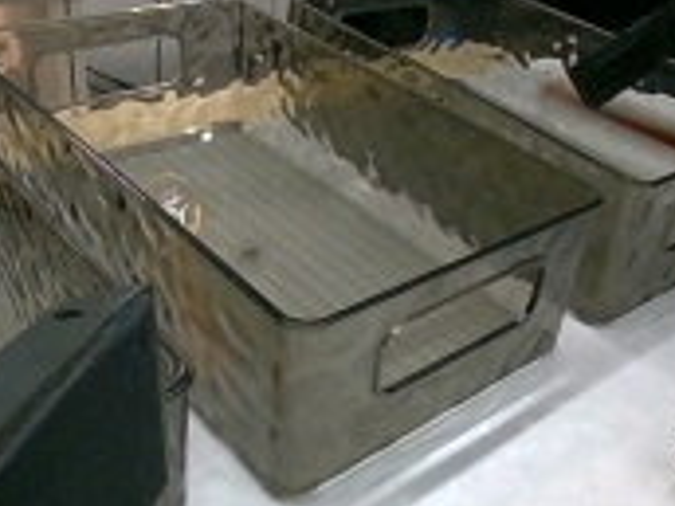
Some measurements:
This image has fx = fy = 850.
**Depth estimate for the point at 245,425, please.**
Roughly 28.6 cm.

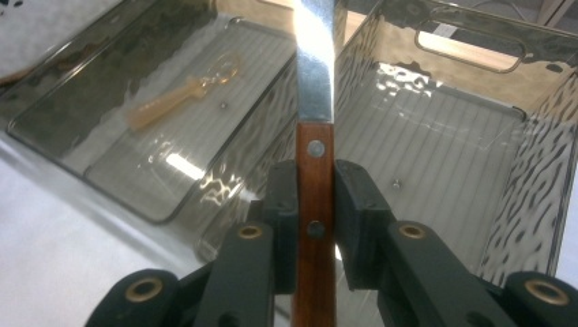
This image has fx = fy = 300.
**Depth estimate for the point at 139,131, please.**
Roughly 28.8 cm.

